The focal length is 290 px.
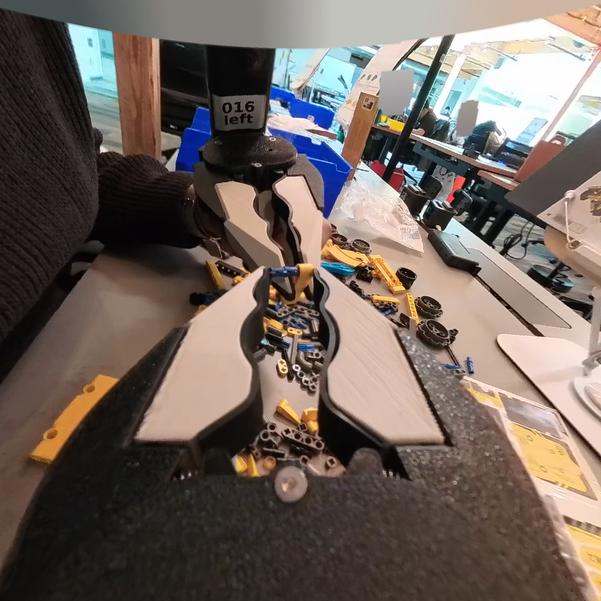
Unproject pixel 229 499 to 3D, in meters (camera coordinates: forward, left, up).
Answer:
(0.050, 0.012, -0.034)

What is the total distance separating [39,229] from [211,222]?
4.91 inches

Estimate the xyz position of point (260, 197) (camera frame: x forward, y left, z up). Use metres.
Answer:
(0.227, 0.032, 0.081)

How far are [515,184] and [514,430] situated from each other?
2.198 metres

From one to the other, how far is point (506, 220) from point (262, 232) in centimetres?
270.9

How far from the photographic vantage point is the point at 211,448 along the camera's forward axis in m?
0.064

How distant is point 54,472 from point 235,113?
0.774ft

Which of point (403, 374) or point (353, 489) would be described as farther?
point (403, 374)

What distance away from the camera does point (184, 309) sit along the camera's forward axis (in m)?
0.285

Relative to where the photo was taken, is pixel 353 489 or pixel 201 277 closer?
pixel 353 489

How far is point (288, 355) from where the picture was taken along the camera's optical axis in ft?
0.898

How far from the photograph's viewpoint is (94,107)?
3.357 m

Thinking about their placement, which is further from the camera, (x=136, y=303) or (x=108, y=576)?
(x=136, y=303)

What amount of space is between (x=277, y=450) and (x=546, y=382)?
0.335 m

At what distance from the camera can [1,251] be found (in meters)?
0.148

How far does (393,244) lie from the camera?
56.7 centimetres

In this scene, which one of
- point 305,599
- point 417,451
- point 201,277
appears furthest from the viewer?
point 201,277

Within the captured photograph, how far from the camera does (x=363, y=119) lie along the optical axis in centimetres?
81.7

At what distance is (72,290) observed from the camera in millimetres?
266

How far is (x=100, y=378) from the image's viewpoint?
0.660 feet

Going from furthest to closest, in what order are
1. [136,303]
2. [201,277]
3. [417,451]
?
1. [201,277]
2. [136,303]
3. [417,451]

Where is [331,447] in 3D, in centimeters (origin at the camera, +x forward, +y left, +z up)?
(7.9, -0.8, -4.0)

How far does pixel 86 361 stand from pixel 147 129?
6.173 feet
